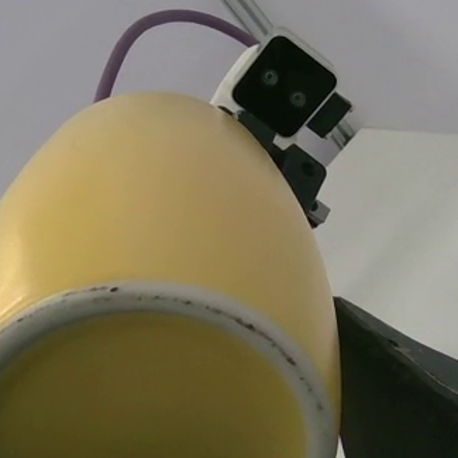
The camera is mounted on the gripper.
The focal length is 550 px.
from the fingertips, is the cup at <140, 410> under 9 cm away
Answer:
Yes
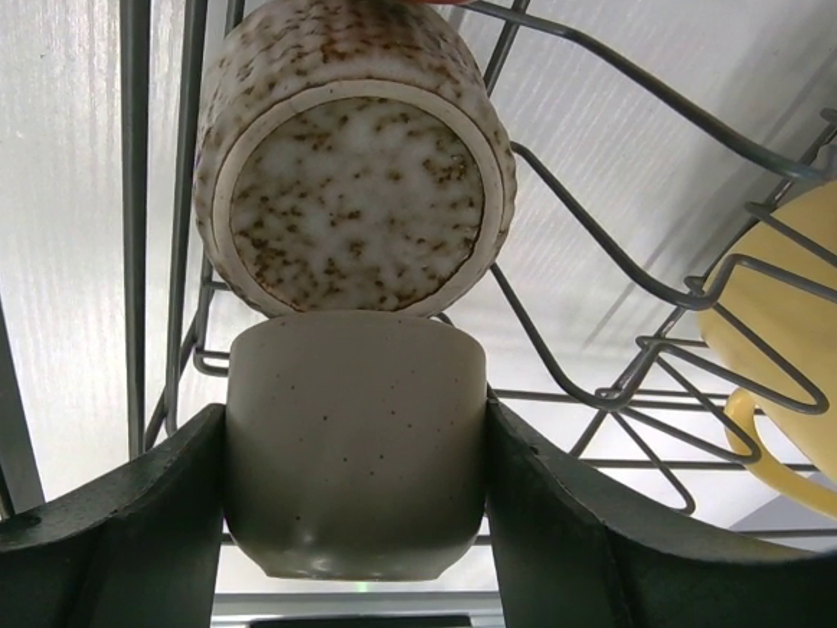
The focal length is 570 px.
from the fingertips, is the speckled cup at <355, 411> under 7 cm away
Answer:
Yes
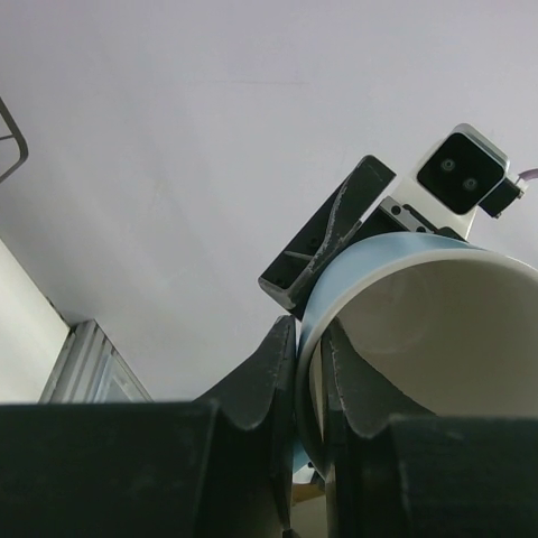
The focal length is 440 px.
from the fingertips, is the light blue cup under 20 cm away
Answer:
Yes
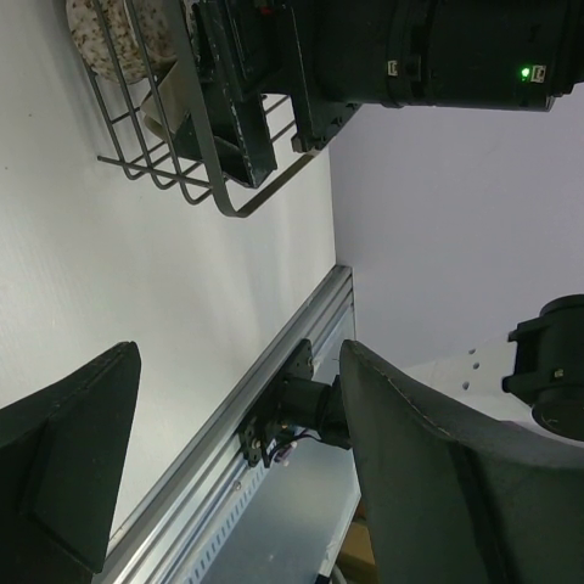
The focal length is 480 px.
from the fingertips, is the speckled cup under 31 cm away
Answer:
Yes
